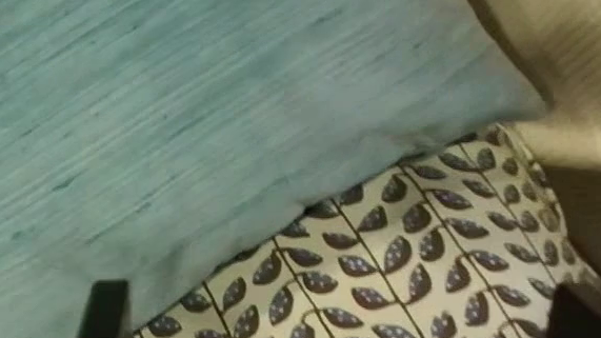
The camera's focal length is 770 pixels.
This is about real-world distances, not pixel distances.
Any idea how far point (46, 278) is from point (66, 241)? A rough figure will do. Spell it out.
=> two centimetres
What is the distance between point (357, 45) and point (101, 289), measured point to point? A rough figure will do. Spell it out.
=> twenty-five centimetres
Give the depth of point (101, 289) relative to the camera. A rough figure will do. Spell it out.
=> fifteen centimetres
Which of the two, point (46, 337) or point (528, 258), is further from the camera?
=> point (528, 258)
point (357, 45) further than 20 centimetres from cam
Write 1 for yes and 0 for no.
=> 1
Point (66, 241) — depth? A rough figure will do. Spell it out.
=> thirty-four centimetres
